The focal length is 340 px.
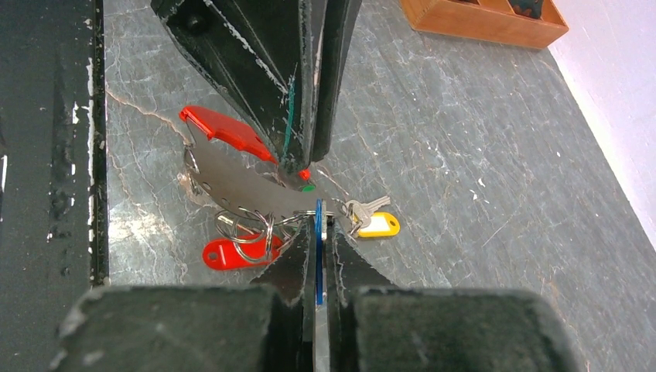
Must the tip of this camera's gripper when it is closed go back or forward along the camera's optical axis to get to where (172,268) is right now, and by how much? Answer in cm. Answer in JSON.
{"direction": "forward", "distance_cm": 5.0}

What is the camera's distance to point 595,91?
1.913 feet

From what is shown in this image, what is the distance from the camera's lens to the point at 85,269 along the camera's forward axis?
18.0cm

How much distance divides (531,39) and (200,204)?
0.599 metres

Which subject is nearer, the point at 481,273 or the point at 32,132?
the point at 32,132

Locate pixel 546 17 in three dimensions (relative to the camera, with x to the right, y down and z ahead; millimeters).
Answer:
(372, -287, 560)

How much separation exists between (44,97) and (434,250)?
0.307m

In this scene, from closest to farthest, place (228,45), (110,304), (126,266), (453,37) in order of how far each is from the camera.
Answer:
(110,304) < (228,45) < (126,266) < (453,37)

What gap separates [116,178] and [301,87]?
0.472 ft

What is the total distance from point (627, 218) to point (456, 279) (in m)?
0.400

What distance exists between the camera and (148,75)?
0.239m

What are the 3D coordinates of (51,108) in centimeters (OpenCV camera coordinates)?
(-16.6, -4.8, 20.0)

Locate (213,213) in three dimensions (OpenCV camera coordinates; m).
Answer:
(-0.076, 0.018, 0.223)

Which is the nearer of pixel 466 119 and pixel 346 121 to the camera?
pixel 346 121

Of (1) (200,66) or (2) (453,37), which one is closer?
(1) (200,66)

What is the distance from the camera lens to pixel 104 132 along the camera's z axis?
0.692 feet

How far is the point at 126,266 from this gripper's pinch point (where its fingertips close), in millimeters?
122

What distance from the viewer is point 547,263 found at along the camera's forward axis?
0.371 meters

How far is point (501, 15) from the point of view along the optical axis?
1.506ft

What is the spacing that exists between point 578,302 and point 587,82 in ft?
1.406

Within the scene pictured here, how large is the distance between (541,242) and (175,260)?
384 mm

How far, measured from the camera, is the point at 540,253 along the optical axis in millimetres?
372

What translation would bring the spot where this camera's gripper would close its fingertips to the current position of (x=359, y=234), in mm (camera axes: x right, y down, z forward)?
(27, 20, 114)

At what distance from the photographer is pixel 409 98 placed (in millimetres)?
368

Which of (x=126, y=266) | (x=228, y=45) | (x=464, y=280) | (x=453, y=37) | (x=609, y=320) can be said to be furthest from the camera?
(x=453, y=37)

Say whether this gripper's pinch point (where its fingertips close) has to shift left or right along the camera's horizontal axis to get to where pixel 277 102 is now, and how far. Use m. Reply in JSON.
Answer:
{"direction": "left", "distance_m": 0.018}

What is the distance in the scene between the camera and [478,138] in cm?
40.1
